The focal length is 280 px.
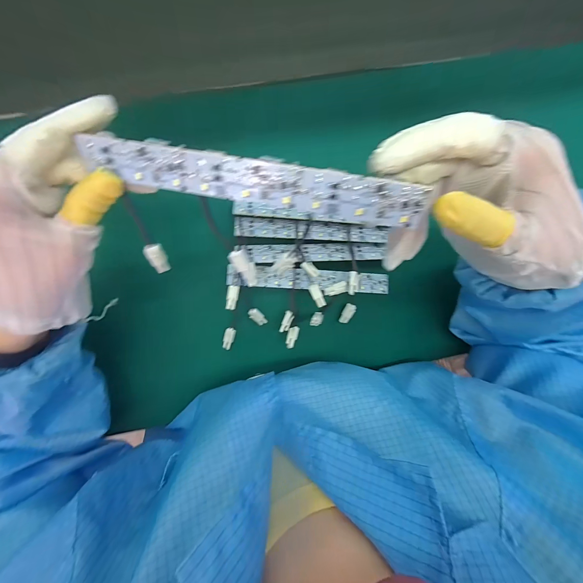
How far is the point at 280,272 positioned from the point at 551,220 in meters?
0.239

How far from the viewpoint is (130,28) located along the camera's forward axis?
37.0 cm

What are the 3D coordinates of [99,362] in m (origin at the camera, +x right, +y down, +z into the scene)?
(-0.205, 0.076, 0.304)

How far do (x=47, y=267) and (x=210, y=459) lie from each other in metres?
0.170

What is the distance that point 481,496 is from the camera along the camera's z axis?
19.1 centimetres

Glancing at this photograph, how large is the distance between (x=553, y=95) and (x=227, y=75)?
0.655 metres

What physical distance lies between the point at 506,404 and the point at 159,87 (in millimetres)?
566

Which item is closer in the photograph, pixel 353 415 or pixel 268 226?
pixel 353 415

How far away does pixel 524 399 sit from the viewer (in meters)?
0.236

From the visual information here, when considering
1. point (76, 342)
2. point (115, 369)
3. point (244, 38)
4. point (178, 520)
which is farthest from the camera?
point (244, 38)

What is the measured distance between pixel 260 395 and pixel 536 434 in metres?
0.228

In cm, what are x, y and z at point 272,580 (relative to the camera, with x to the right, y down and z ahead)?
(-1.1, 17.0, 16.7)

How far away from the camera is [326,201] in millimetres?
154

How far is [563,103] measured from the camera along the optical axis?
0.568 meters

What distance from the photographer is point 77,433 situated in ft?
0.875

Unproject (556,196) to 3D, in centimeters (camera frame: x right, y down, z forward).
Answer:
(13.3, -4.7, 14.3)

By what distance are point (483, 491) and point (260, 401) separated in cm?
17.0

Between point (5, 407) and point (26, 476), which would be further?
point (26, 476)

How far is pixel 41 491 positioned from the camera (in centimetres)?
24.0

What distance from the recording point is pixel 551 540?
169 millimetres

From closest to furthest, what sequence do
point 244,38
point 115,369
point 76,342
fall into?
point 76,342, point 115,369, point 244,38

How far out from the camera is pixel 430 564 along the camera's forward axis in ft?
0.498

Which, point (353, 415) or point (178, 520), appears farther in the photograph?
point (353, 415)
